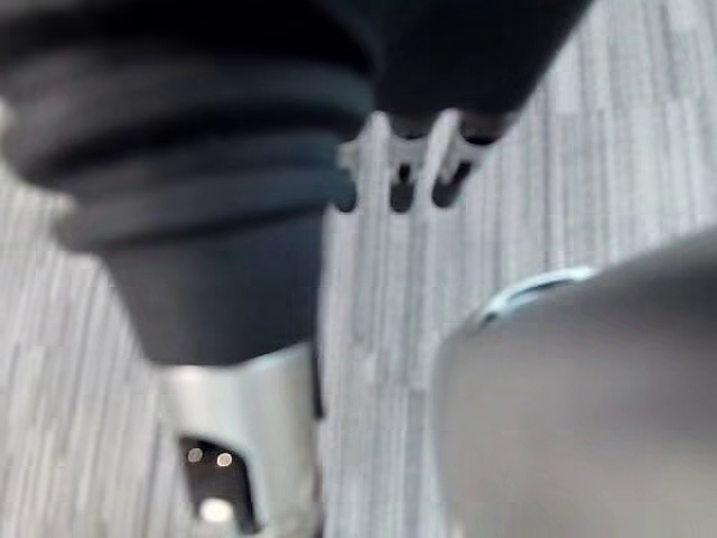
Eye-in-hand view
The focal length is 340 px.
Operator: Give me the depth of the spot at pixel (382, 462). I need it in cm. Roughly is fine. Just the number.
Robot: 53
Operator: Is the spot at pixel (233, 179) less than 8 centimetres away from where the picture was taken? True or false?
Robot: True
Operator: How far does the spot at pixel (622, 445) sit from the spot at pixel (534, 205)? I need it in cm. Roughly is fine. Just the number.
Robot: 51
